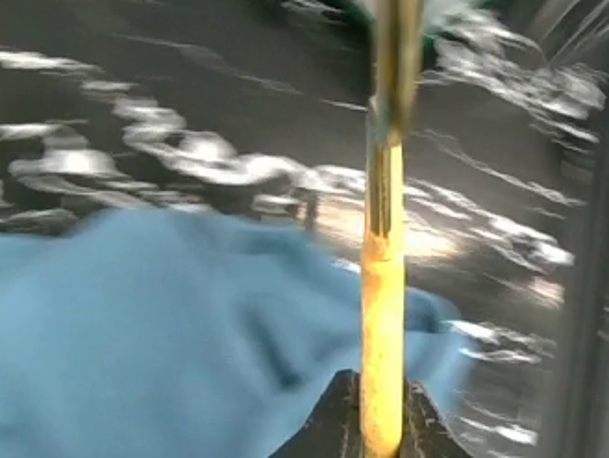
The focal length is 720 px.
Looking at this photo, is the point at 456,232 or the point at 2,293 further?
the point at 456,232

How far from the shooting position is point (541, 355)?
36.5 centimetres

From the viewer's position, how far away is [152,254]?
0.32 m

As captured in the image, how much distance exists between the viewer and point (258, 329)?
32.1cm

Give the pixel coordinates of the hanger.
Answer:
[382,217]

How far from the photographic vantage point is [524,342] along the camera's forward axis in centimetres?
36.7

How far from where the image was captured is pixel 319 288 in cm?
35.1

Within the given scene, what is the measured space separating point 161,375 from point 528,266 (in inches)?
8.04

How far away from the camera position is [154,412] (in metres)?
0.29

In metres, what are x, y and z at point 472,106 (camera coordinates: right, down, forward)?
(0.099, -0.071, 0.421)

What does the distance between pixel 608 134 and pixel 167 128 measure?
258mm

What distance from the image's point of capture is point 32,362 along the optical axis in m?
0.29

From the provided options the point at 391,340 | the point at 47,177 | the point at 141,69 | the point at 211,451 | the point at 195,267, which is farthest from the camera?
the point at 141,69

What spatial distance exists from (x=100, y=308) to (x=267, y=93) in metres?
0.16

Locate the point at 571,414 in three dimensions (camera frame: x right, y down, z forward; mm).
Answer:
(138, 96, 354)

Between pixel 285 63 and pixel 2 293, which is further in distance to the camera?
pixel 285 63

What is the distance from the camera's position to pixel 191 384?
0.981 ft

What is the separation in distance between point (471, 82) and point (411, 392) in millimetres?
333
